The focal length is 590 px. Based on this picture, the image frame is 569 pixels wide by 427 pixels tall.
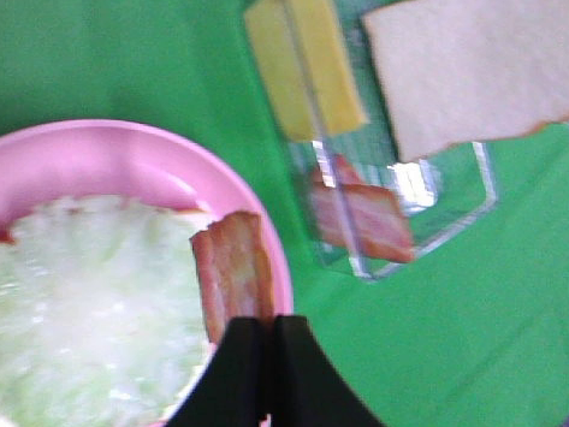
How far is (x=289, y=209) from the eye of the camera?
0.373m

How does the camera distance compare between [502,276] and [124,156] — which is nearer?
[124,156]

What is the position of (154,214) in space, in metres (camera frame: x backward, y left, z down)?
(-0.291, 0.064, 0.001)

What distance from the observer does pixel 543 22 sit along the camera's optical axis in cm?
34.1

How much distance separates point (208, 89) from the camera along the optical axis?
343mm

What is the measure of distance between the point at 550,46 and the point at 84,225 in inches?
10.70

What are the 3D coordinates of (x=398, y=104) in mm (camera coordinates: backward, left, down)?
(-408, -78, -75)

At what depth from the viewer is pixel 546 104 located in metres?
0.353

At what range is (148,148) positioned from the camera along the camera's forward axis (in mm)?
294

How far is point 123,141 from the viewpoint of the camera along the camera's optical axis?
0.286 metres

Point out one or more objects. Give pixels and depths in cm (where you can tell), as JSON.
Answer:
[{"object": "bacon strip", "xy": [236, 267]}, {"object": "lettuce", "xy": [73, 327], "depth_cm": 26.5}]

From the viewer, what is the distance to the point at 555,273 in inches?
21.09

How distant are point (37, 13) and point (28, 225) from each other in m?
0.109

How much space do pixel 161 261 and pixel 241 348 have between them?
0.639 feet

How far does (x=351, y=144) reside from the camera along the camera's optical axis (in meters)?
0.407

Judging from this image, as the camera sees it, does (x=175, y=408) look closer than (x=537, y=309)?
Yes

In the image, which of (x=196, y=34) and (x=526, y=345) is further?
(x=526, y=345)

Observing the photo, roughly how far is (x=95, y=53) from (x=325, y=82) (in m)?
0.121
